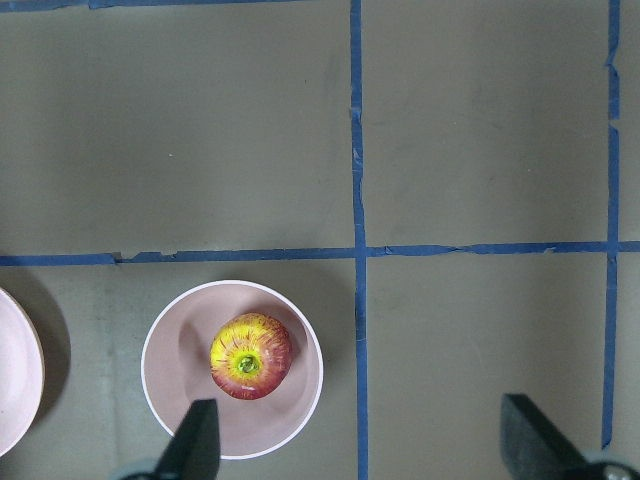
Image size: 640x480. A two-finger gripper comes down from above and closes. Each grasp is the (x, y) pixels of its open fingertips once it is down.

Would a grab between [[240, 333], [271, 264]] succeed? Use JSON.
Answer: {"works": true}

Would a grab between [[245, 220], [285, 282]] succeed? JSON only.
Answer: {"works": false, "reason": "finger_hits_object"}

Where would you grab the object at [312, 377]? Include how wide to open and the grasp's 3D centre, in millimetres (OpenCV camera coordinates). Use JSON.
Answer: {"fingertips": [[158, 304], [208, 334]], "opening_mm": 51, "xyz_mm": [-125, 72, 405]}

